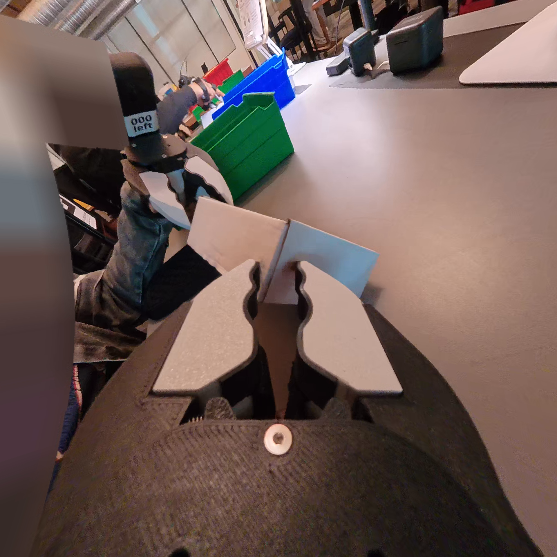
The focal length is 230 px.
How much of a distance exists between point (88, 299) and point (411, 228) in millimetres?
510

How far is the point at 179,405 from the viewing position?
6.0cm

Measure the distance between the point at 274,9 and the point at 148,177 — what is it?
5.33m

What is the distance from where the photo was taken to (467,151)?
244 mm

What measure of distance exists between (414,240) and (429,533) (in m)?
0.22

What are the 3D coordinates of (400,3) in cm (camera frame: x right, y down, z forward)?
(92.4, -208.6, 177.0)

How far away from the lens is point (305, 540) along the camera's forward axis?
1.49 inches

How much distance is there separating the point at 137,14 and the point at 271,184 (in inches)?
281.13

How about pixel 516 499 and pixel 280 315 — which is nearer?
pixel 516 499

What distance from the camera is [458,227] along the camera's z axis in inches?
7.95

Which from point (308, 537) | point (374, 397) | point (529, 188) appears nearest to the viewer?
point (308, 537)

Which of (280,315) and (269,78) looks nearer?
(280,315)

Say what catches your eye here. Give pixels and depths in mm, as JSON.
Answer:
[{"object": "blue bin", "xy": [265, 78], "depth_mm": 703}, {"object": "grey table", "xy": [422, 180], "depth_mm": 254}, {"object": "green bin", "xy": [250, 147], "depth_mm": 431}]

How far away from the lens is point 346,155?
0.36 metres

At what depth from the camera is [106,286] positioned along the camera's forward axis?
1.391 feet

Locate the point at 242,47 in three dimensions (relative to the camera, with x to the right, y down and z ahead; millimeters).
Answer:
(-750, -4839, 4893)

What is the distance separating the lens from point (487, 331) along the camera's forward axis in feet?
0.50

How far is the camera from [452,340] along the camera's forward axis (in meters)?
0.16
